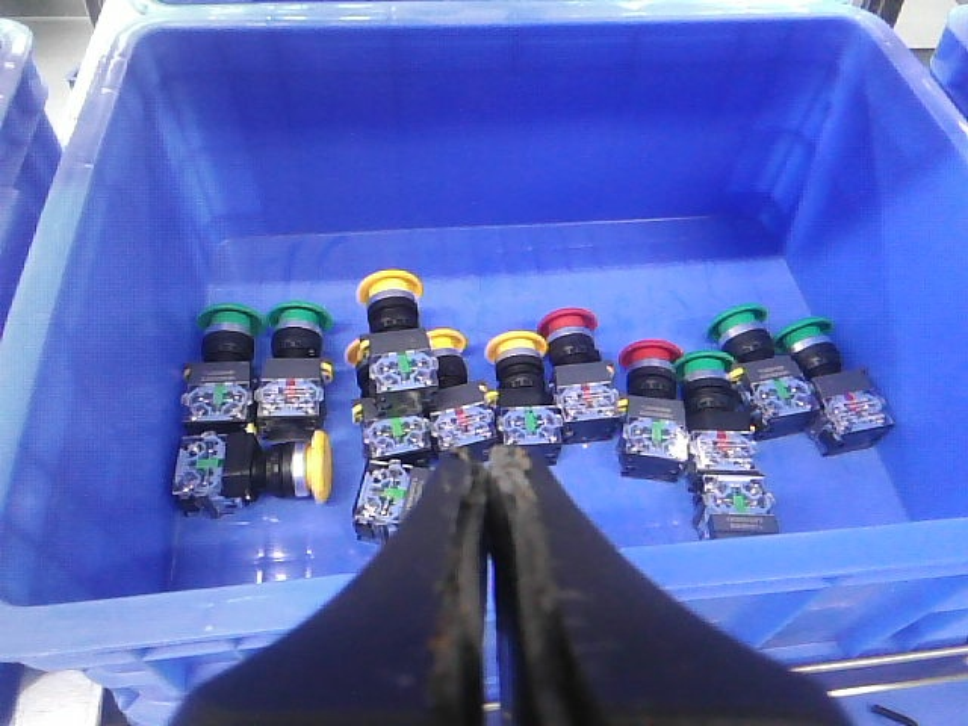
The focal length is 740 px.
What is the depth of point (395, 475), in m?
0.387
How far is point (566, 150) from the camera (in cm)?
48.8
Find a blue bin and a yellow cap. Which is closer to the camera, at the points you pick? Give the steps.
Blue bin: pixel (654, 165), depth ≈ 50.7 cm
Yellow cap: pixel (384, 280), depth ≈ 42.4 cm
Comparison: 42.4 < 50.7
Answer: yellow cap
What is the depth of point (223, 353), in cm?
42.5
